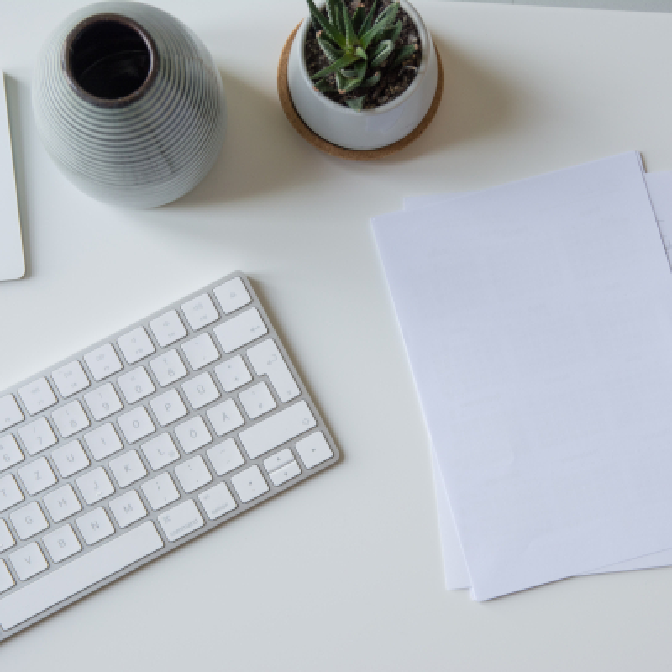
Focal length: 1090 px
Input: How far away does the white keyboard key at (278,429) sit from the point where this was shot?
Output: About 23.0 inches.
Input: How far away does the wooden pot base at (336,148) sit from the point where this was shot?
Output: About 23.3 inches.
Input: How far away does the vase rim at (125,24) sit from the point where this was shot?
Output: About 19.7 inches.
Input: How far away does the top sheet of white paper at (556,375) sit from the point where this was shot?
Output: About 23.7 inches.
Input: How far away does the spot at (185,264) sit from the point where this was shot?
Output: About 23.5 inches.
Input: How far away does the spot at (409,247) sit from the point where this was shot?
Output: About 23.7 inches.
